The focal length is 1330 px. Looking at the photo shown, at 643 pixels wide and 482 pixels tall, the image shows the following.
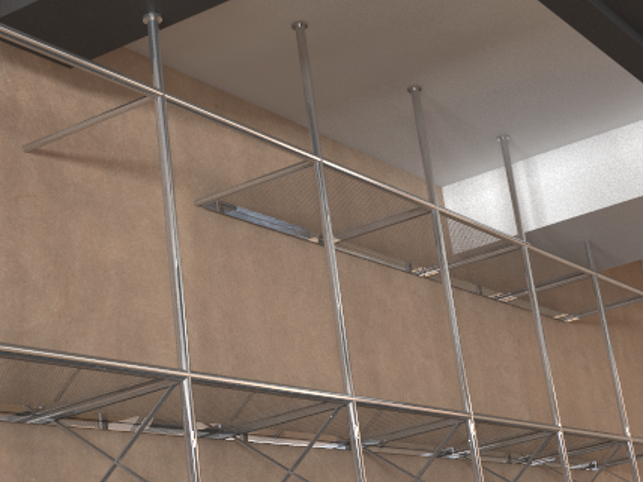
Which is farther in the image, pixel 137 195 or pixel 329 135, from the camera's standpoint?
pixel 329 135

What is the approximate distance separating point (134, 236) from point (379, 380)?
3.39ft

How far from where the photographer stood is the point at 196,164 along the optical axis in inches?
133

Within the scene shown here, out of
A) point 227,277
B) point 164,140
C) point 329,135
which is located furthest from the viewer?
point 329,135

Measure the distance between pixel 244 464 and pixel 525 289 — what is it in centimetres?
171

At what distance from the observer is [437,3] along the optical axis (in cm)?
324

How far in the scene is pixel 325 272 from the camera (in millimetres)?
3763

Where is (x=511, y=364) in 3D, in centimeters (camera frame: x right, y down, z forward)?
(66, 43, 464)

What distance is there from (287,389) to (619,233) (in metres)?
2.08

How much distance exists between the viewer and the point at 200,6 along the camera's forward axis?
2.73m

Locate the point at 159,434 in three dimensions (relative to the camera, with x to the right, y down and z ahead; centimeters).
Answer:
(-35, 42, 300)

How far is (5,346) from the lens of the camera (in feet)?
7.08

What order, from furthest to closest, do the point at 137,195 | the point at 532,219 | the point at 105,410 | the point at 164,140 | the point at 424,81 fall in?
the point at 532,219 → the point at 424,81 → the point at 137,195 → the point at 105,410 → the point at 164,140

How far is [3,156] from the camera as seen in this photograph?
2825 mm

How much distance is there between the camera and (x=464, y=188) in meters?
4.51

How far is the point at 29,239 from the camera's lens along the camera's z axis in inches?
111

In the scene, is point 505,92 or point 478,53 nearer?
point 478,53

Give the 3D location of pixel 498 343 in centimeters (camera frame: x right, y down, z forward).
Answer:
(61, 35, 459)

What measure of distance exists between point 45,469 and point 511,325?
2.37 meters

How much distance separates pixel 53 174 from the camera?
2.94 m

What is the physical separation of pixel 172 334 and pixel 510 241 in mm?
1258

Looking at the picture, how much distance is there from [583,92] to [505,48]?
0.47m
